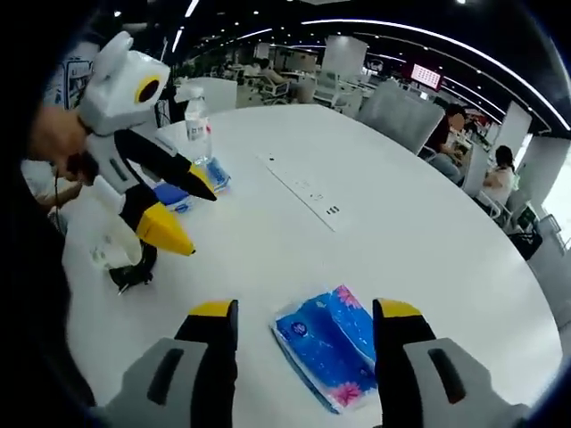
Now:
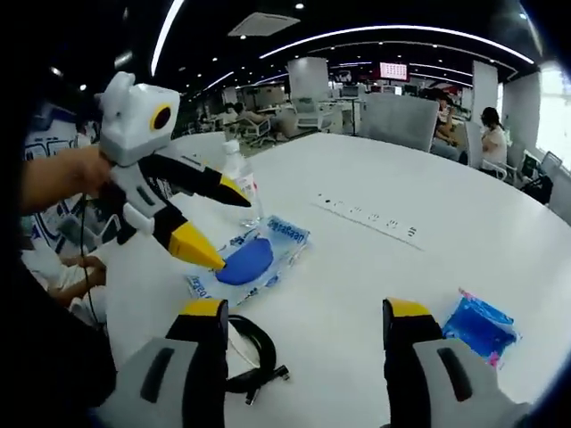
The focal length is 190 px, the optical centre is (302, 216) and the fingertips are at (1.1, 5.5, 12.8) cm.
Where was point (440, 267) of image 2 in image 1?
[341, 255]
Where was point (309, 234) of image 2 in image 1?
[229, 179]
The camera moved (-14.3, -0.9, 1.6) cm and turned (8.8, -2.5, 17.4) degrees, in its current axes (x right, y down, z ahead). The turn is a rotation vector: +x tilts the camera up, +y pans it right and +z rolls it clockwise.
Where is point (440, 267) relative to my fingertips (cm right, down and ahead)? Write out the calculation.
Same point in image 1: (341, 255)
Lens distortion: too large to triangulate
Estimated depth: about 25.4 cm
Right of the camera: about 23.7 cm
Down from the camera: about 8.7 cm
From the fingertips = (right, down, depth) - fingertips = (23.7, 8.7, 25.4) - (1.1, 5.5, 12.8) = (22.6, 3.2, 12.6) cm
Between the fingers? no
